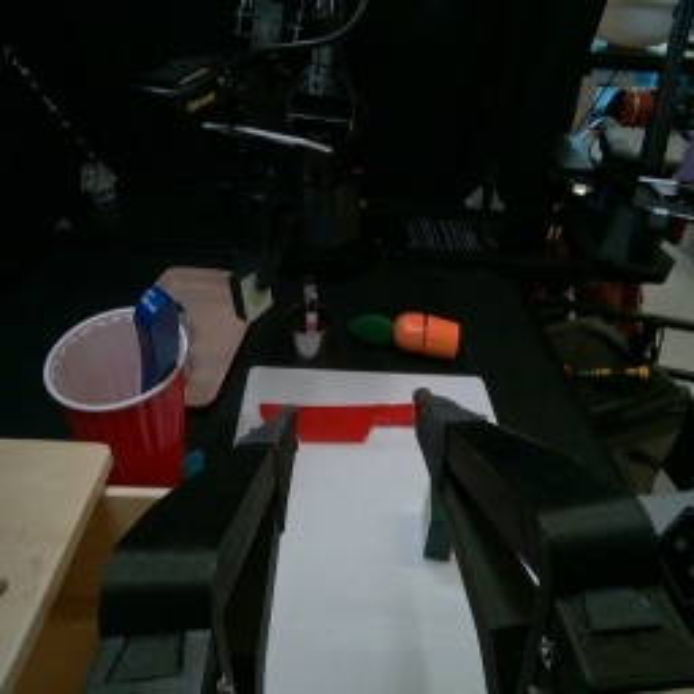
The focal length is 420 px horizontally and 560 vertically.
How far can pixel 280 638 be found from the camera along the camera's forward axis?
27.9 centimetres

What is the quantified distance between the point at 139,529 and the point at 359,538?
271mm

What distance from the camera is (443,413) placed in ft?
0.404

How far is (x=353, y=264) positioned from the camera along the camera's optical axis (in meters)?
0.613

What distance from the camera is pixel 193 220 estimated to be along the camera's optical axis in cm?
70.5

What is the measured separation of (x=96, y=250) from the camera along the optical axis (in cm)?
63.8

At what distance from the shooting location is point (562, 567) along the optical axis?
0.071m

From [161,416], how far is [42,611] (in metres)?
0.120

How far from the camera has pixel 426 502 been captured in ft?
1.076

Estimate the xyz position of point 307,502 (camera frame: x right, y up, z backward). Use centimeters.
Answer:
(-3.4, -9.3, -35.0)

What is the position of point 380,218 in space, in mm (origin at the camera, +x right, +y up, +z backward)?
(58, 179, -731)

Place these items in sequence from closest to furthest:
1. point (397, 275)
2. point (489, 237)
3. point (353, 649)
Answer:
point (353, 649) → point (397, 275) → point (489, 237)

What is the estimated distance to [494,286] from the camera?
1.964 feet

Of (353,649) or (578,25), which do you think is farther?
(578,25)

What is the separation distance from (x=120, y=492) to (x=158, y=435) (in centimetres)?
6.0

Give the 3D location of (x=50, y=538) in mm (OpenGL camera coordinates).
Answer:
(-150, -69, -209)

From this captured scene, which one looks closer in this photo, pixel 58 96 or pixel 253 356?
pixel 253 356

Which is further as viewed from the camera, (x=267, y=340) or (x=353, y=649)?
(x=267, y=340)

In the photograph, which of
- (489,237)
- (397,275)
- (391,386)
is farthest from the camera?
(489,237)

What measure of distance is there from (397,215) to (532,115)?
254 mm

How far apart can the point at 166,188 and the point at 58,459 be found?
2.072ft

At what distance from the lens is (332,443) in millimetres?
394

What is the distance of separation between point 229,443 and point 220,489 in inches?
12.35
